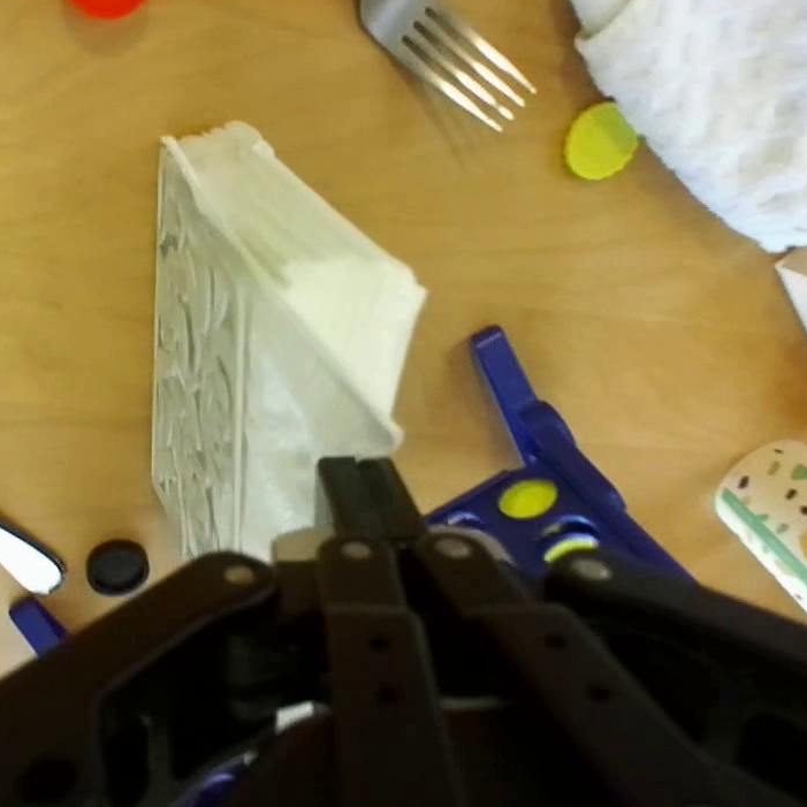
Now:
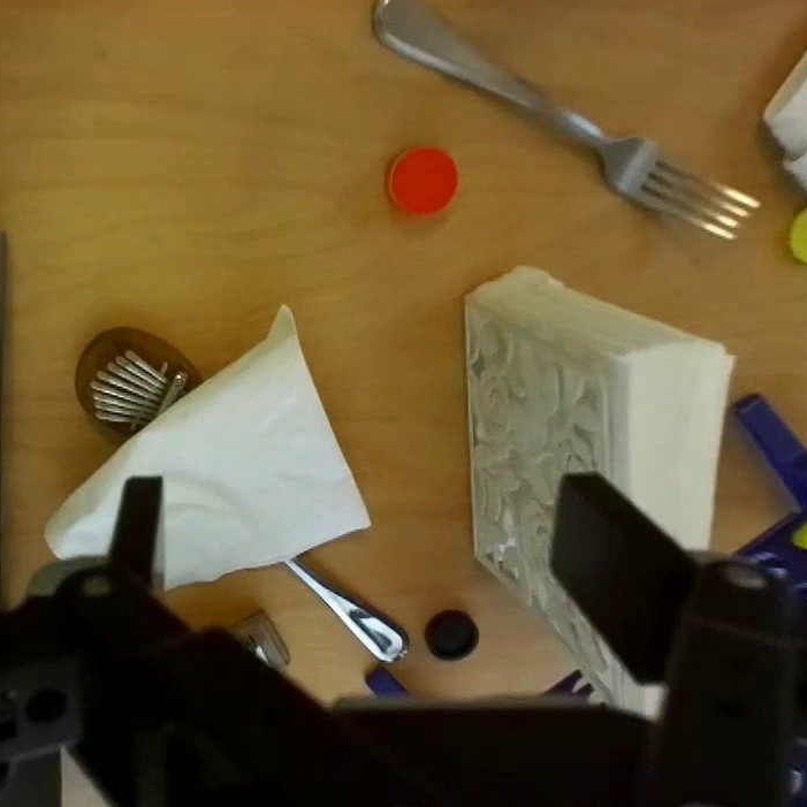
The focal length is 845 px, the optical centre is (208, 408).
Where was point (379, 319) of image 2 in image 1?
[42, 163]
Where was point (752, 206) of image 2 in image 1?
[526, 89]
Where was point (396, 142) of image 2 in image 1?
out of view
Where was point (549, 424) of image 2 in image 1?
[202, 343]
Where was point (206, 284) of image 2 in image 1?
out of view
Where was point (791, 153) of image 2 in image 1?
[586, 28]
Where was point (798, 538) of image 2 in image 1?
[504, 501]
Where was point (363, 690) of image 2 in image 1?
[6, 624]
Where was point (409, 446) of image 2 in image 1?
[77, 339]
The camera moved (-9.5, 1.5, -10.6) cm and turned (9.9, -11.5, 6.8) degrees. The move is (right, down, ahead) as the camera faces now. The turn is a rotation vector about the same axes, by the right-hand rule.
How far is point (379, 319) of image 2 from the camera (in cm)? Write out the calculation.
Match in image 1: (42, 163)
Lens distortion: small
Without the rotation = (42, 163) rotated by (-9.9, 11.5, -6.8) degrees = (198, 329)
Parallax in x = 198 - 379 = -181 px
Pixels from centre = 198 - 208 = -10 px
Depth = (focal length * move right - pixels from centre * move ahead) / parallax = (845 * (-9.5) - (-10) * (-10.6)) / (-181) = (-8027.5 - 106) / (-181) = -8133.5 / (-181) = 44.9 cm
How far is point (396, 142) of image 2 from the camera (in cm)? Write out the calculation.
Match in image 1: out of view, so can't triangulate
Estimated depth ~ 41.8 cm
